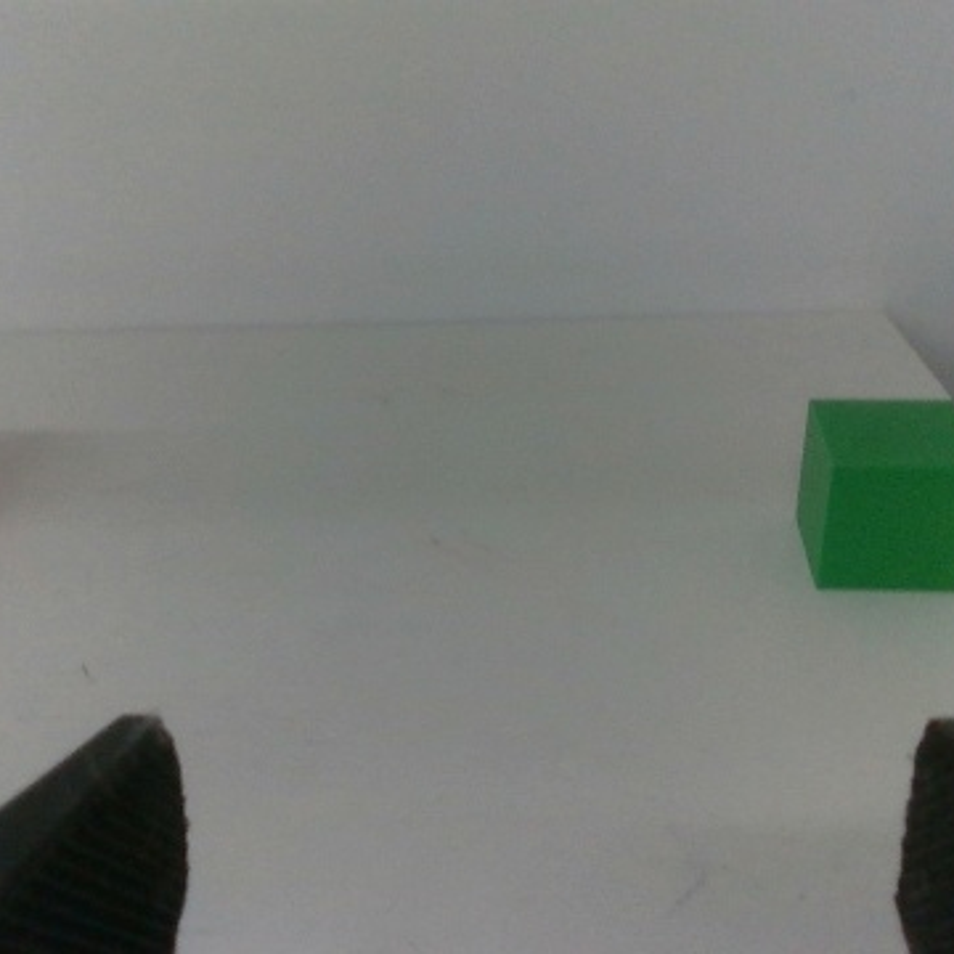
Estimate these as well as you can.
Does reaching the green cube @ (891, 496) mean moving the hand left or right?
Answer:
right
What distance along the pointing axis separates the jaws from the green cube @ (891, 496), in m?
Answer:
around 0.275m
